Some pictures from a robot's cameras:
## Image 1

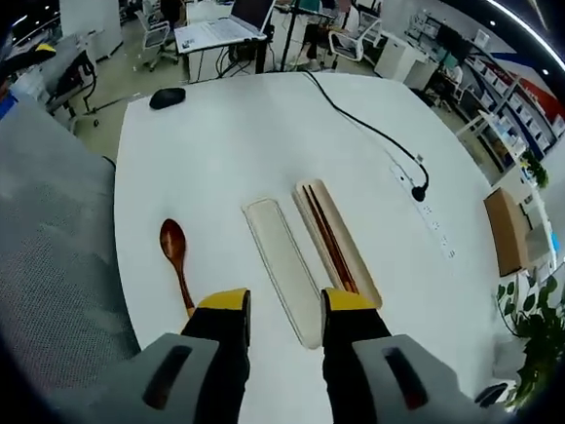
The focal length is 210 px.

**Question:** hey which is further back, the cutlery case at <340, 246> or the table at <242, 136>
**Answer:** the table

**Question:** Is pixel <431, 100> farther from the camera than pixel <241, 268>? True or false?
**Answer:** true

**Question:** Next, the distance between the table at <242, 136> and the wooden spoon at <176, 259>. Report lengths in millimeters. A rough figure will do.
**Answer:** 268 millimeters

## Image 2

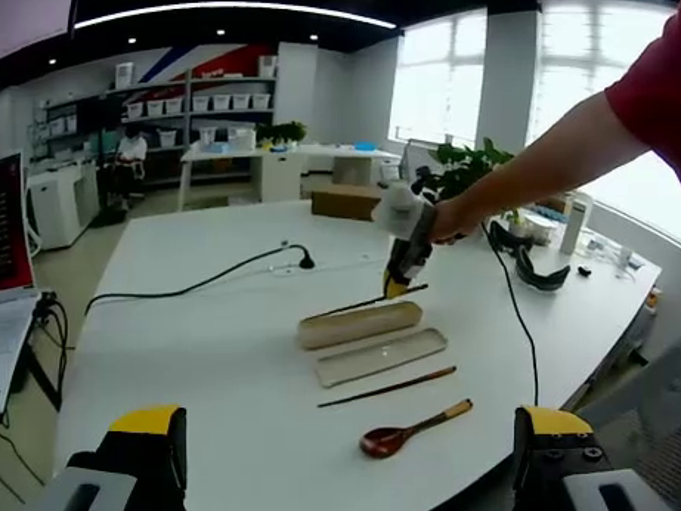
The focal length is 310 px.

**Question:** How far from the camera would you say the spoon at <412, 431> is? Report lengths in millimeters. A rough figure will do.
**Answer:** 347 millimeters

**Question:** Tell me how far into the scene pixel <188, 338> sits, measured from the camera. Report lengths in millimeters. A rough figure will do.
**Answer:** 490 millimeters

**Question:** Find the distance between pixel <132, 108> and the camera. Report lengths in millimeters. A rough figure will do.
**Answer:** 4535 millimeters

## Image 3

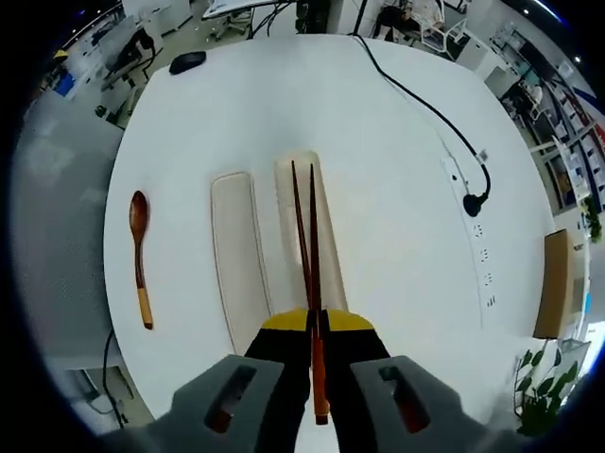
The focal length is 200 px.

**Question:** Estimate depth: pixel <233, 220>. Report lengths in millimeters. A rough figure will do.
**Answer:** 216 millimeters

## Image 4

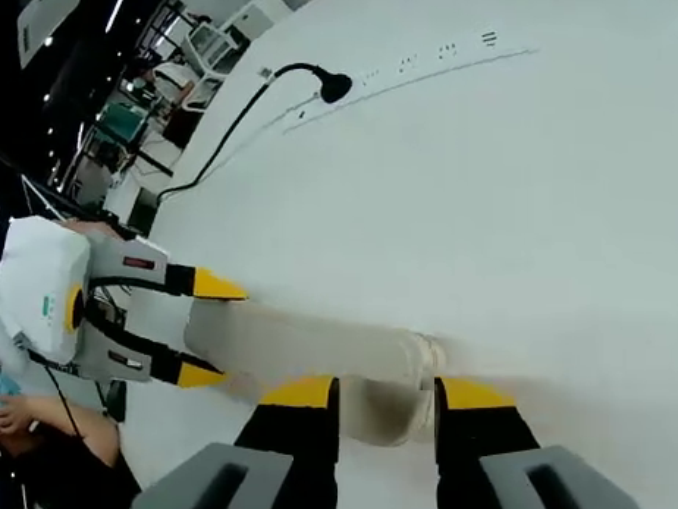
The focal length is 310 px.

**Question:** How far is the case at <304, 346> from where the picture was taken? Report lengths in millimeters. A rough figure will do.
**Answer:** 166 millimeters

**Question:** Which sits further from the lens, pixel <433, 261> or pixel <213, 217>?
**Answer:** pixel <213, 217>

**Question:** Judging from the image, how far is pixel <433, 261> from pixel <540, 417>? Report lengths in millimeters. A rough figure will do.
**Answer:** 105 millimeters

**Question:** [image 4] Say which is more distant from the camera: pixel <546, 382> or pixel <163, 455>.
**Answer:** pixel <163, 455>

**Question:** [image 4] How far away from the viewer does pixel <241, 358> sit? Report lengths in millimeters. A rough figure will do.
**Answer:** 202 millimeters

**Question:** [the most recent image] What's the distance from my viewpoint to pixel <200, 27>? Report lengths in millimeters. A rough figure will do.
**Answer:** 2585 millimeters

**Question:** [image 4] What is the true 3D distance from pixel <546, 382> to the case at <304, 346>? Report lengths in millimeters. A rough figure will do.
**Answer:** 126 millimeters

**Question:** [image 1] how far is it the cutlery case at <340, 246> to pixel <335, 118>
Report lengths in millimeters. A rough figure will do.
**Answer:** 342 millimeters

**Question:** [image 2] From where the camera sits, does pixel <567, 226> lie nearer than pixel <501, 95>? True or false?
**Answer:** true

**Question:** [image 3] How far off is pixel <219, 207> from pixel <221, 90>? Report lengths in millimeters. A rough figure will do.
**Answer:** 233 millimeters

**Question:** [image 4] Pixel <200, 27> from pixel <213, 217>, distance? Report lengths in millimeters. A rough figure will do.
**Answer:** 3655 millimeters

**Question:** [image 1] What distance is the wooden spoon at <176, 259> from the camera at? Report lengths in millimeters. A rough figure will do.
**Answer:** 258 millimeters

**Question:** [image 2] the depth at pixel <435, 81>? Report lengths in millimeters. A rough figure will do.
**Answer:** 3715 millimeters

